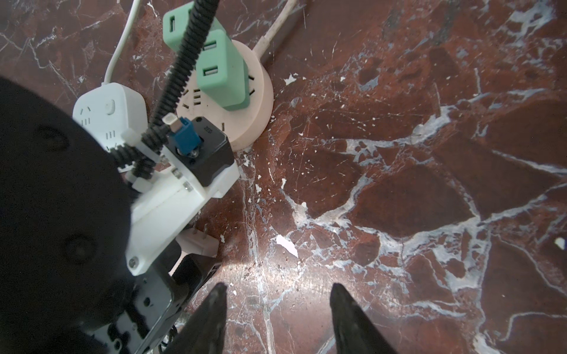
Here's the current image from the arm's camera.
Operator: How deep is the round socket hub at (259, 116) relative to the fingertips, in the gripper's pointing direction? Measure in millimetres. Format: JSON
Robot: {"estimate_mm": 134}
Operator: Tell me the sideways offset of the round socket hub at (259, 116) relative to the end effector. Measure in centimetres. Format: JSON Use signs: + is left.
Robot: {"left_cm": 1.4}
